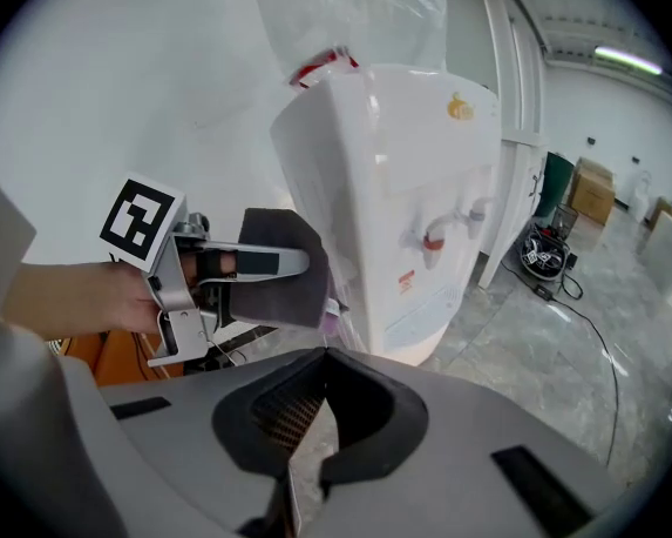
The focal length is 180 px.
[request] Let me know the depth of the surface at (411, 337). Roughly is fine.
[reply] 32 cm
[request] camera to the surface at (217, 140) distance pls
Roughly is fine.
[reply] 37 cm
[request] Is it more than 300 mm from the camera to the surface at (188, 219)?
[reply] no
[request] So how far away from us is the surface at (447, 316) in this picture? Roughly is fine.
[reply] 33 cm
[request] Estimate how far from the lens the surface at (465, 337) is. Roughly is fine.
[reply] 64 cm
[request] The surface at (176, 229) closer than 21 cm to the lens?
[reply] yes
